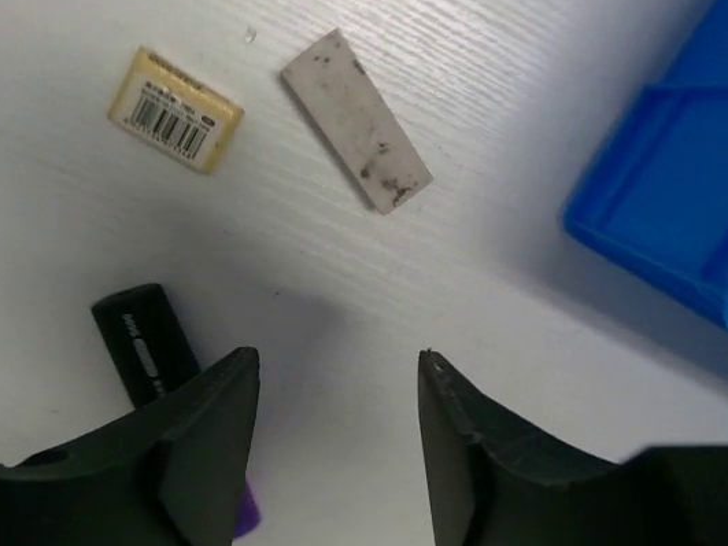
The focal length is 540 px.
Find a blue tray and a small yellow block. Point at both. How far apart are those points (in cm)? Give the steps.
Blue tray: at (690, 198), depth ≈ 14.7 cm
Small yellow block: at (163, 106), depth ≈ 15.1 cm
Gap in the image plane ≈ 14.9 cm
Depth gap = 15.1 − 14.7 = 0.4 cm
Total distance = √(gap in the image plane² + depth gap²) = √(14.9² + 0.4²) = 14.9 cm
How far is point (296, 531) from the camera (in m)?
0.234
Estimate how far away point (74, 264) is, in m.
0.176
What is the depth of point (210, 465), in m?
0.103
